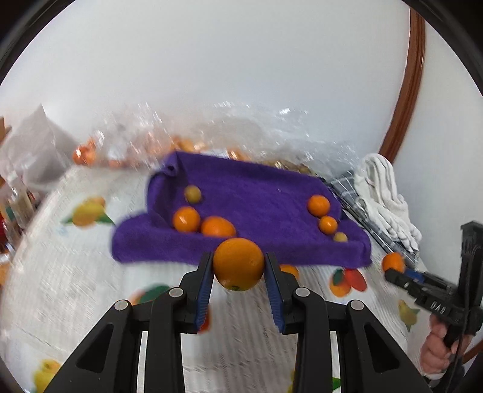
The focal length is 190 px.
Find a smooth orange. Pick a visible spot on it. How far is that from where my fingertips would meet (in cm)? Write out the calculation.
Where the fingertips would meet: pixel (238, 258), depth ≈ 13.1 cm
Smooth orange: pixel (238, 262), depth ≈ 10.3 cm
Ahead = object depth − fingertip depth = 10.3 − 13.1 = -2.8 cm
Right of the fingertips ≈ 0.0 cm
Down from the fingertips ≈ -0.5 cm
Straight-line distance = √(ahead² + right² + down²) = √((-2.8)² + 0.0² + (-0.5)²) = 2.8 cm
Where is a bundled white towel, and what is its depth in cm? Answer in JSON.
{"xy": [385, 206], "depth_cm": 34.5}
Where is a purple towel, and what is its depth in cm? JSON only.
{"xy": [262, 199], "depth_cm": 33.0}
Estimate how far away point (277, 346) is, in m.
0.144
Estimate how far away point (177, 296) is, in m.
0.073
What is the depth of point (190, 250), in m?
0.188
